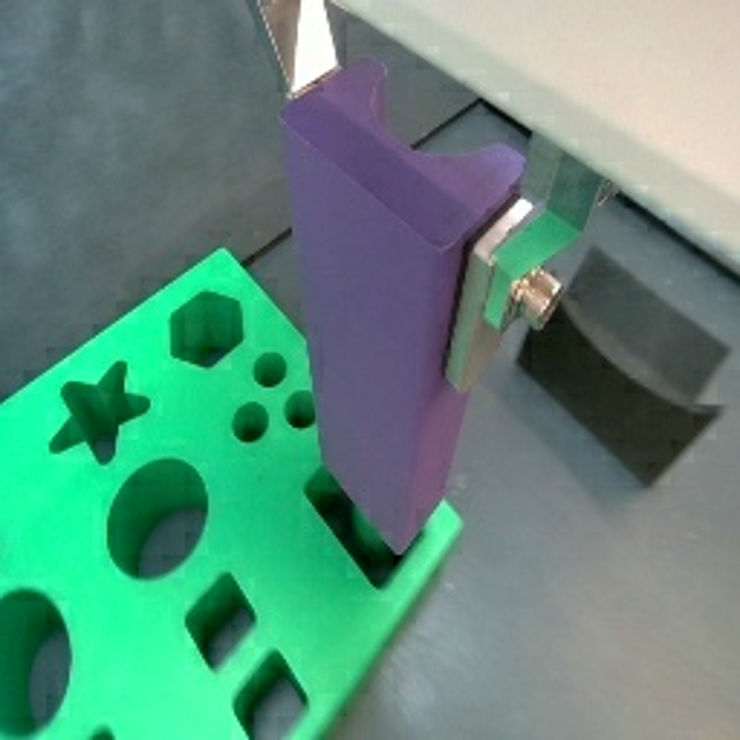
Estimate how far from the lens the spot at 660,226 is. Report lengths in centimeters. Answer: 46.7
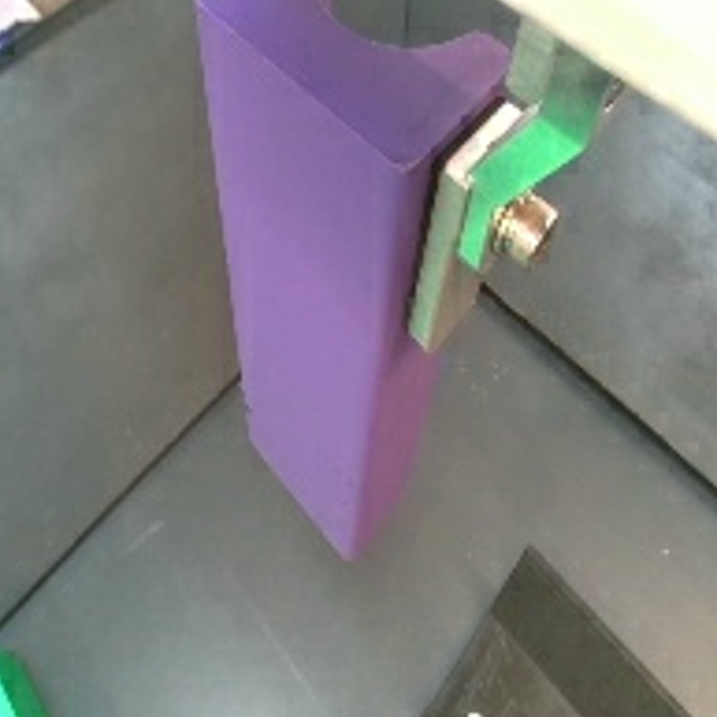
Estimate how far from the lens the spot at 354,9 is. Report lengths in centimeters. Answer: 45.1
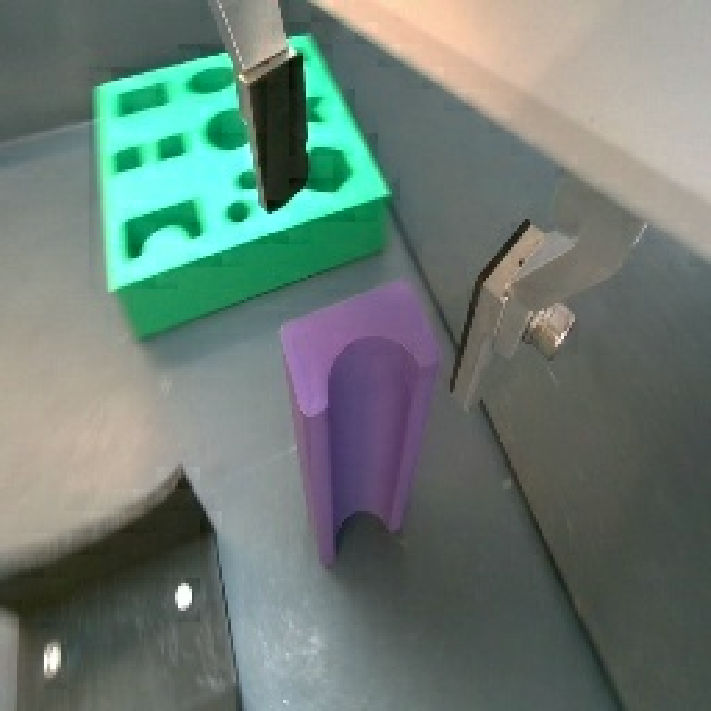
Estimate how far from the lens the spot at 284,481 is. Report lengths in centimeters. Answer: 31.0
